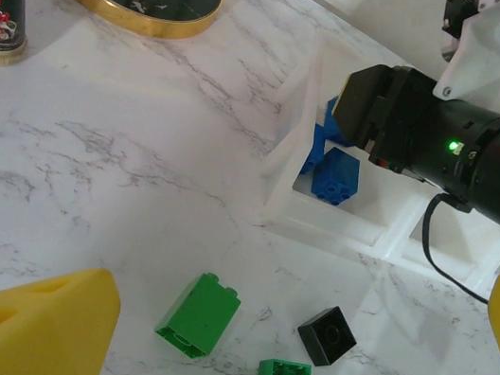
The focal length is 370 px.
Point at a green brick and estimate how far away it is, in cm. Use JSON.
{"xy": [197, 319], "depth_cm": 22.3}
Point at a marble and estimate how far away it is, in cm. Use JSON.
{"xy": [135, 138], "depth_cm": 28.6}
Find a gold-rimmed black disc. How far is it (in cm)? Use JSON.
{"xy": [173, 2], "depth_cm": 34.4}
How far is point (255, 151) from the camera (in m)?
0.345
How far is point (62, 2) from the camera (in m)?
0.303
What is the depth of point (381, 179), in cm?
36.0
